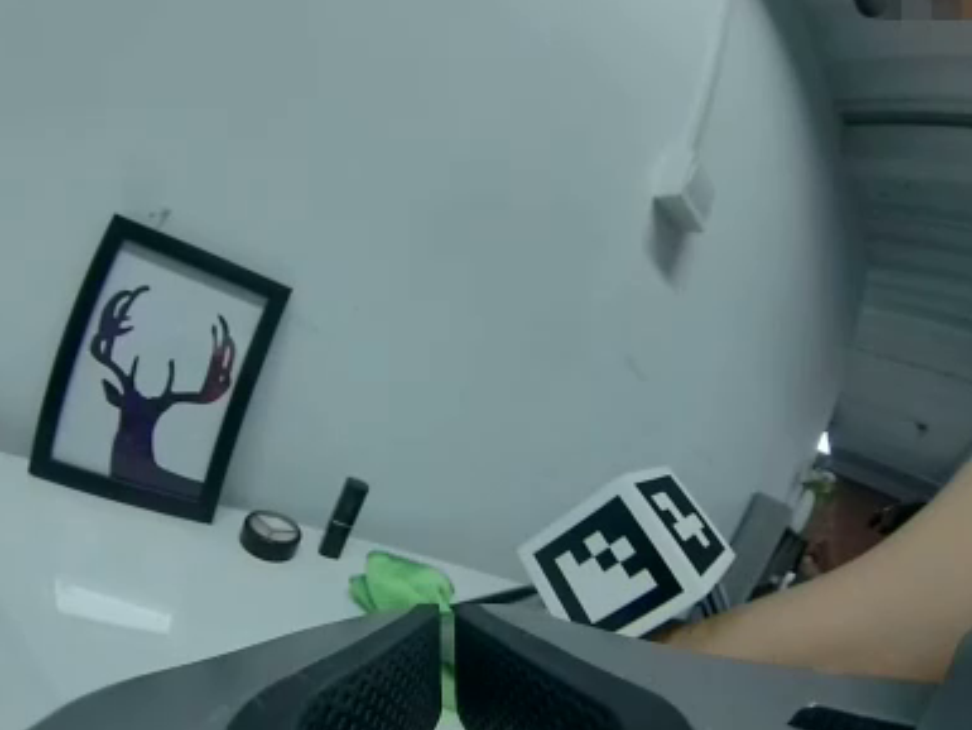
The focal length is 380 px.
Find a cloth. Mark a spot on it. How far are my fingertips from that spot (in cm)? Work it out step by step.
Where the fingertips would meet: pixel (465, 596), depth ≈ 11.0 cm
Cloth: pixel (392, 582), depth ≈ 27.9 cm
Ahead = object depth - fingertip depth = 27.9 - 11.0 = 16.9 cm
Right of the fingertips ≈ -4.4 cm
Down from the fingertips ≈ 7.1 cm
Straight-line distance = √(ahead² + right² + down²) = √(16.9² + (-4.4)² + 7.1²) = 18.9 cm
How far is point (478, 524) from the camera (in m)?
0.475
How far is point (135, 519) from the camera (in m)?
0.242
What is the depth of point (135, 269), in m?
0.231
